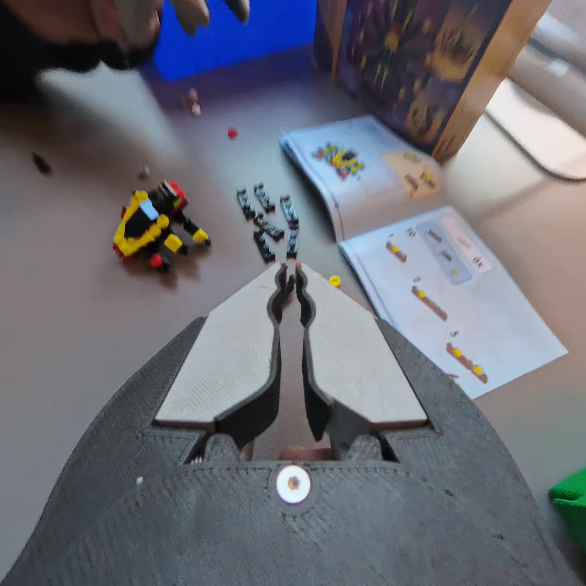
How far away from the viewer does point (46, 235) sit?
217 millimetres

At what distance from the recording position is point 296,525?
0.045m

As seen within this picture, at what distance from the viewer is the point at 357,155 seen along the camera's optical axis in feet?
0.788

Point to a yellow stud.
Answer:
(334, 279)

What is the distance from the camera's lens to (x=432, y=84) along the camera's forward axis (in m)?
0.219

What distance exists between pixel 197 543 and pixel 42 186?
0.307 metres

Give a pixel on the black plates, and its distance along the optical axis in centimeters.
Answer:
(269, 225), 22.2 centimeters

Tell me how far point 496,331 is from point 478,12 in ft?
0.665

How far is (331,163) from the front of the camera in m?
0.234

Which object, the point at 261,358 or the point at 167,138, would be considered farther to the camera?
the point at 167,138

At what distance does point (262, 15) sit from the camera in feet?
0.971

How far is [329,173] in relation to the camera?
22.6cm

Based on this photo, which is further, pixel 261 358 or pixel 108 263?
pixel 108 263

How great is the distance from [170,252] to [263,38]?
28.4cm

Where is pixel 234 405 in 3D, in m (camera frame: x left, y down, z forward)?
(0.014, 0.027, 0.067)

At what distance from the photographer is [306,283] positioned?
115 mm

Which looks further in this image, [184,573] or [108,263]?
[108,263]

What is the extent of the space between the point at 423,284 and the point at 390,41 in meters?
0.205

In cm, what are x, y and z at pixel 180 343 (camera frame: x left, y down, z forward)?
(3.4, 1.5, 8.5)
